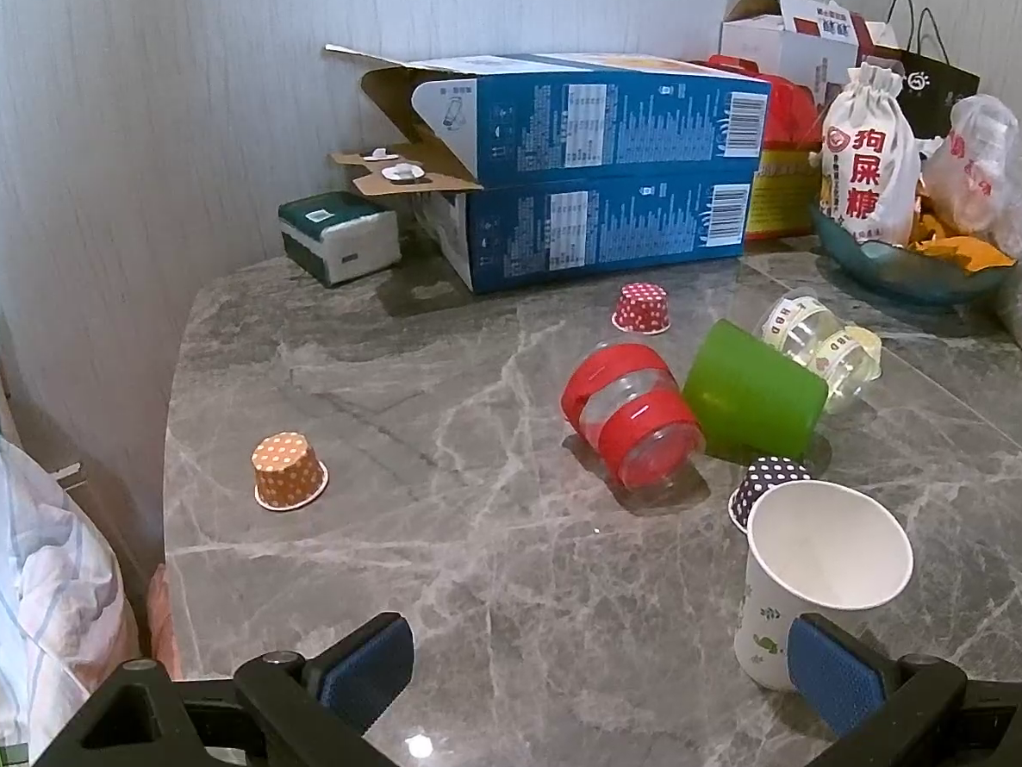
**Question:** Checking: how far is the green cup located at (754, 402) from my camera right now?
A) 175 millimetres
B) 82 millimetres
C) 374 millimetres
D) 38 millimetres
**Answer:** C

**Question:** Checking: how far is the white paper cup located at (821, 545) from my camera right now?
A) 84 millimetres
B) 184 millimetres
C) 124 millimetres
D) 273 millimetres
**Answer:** D

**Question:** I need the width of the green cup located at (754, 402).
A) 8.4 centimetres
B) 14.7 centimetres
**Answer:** A

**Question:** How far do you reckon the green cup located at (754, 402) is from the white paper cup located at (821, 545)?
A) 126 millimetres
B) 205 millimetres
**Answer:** A

